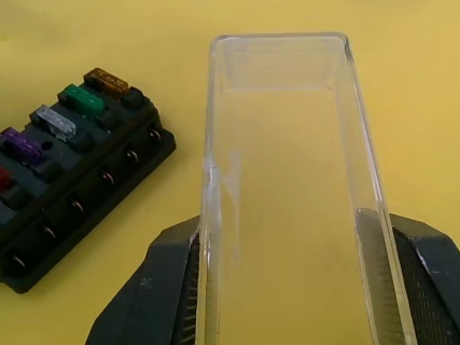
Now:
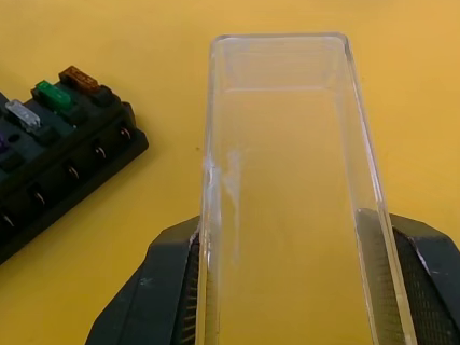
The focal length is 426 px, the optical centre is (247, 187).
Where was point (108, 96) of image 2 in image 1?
[139, 98]
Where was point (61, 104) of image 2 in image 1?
[94, 109]
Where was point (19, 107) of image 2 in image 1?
[51, 113]
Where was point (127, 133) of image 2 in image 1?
[157, 134]
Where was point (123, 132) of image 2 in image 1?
[153, 134]
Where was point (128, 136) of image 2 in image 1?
[159, 138]
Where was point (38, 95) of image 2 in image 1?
[65, 99]
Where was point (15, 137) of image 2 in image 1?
[48, 144]
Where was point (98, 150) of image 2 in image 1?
[130, 154]
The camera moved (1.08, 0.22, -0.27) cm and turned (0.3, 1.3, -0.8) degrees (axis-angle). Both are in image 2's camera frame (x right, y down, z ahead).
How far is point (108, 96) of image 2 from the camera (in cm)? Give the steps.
In image 1: (139, 98)
Lens distortion: small
Without the rotation = (139, 98) rotated by (-0.3, -1.3, 0.8) degrees = (130, 98)
Disparity in x = 130 - 108 = 22 px
Pixels from centre = 130 - 247 = -117 px
Depth = (focal length · move right - pixels from centre · move ahead) / disparity = (426 · 1.08 - (-117) · (-0.27)) / 22 = (460.08 - 31.59) / 22 = 428.49 / 22 = 19.5 cm
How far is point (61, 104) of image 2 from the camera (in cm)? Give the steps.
In image 1: (94, 109)
Lens distortion: small
Without the rotation = (94, 109) rotated by (-0.3, -1.3, 0.8) degrees = (84, 108)
Disparity in x = 84 - 61 = 23 px
Pixels from centre = 84 - 247 = -163 px
Depth = (focal length · move right - pixels from centre · move ahead) / disparity = (426 · 1.08 - (-163) · (-0.27)) / 23 = (460.08 - 44.01) / 23 = 416.07 / 23 = 18.1 cm
